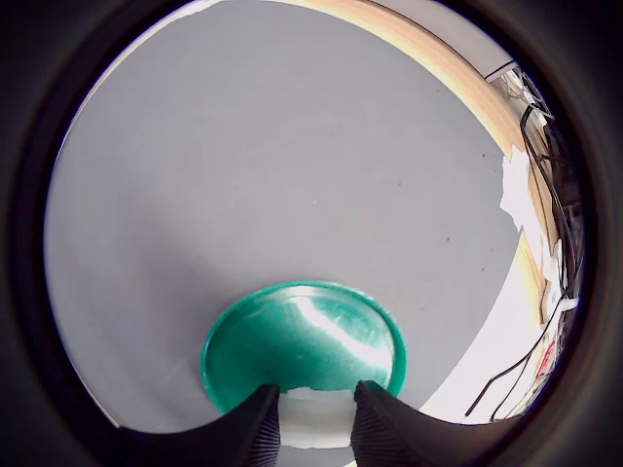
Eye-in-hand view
distance from camera to the spot at (115, 271) = 89 millimeters
estimated depth of the spot at (183, 314) = 94 millimeters
real distance the spot at (249, 186) to the spot at (379, 46) = 122 millimeters
distance the spot at (341, 32) to the spot at (393, 65) = 42 millimeters
the spot at (188, 278) depth from viewpoint = 95 millimeters
viewer distance to the spot at (379, 46) = 117 millimeters
range to the spot at (341, 32) = 114 millimeters
measured depth of the spot at (393, 65) = 116 millimeters
